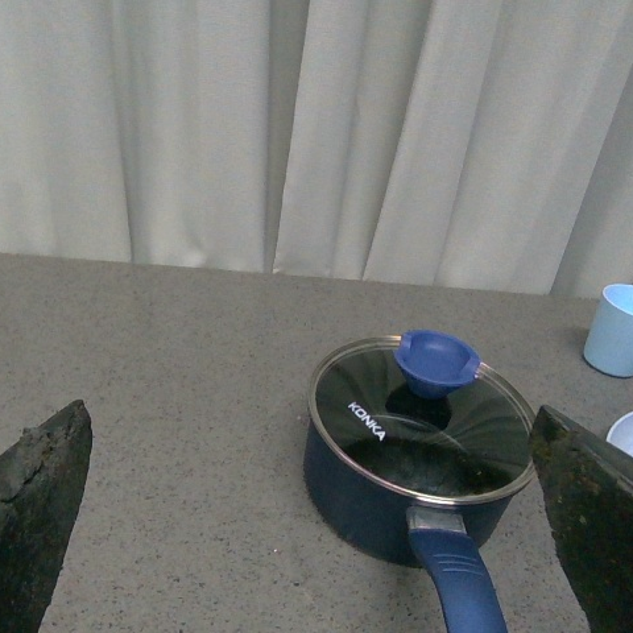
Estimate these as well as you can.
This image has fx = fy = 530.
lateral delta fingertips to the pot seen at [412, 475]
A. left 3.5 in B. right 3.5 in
B
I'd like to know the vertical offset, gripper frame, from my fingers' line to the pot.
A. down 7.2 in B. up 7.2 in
A
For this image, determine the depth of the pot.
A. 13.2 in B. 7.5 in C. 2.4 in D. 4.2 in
A
